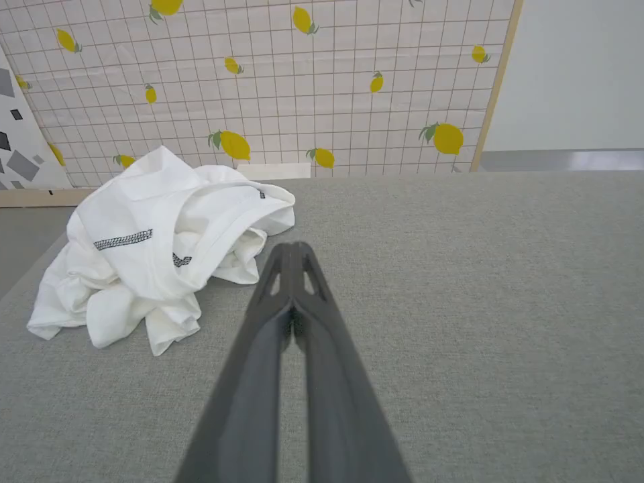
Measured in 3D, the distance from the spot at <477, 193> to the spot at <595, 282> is 15 cm.
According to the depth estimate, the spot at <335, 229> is 34 cm from the camera.
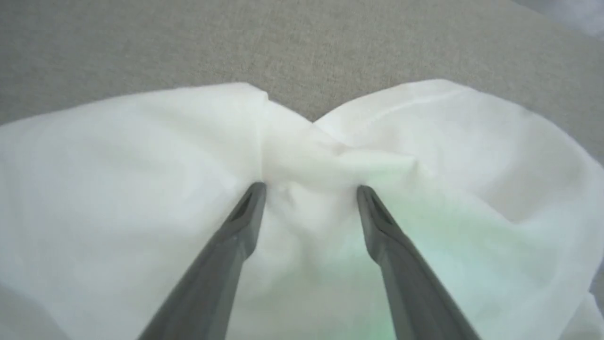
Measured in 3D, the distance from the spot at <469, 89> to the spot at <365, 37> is 7 cm.
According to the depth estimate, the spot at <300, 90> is 12 cm from the camera.
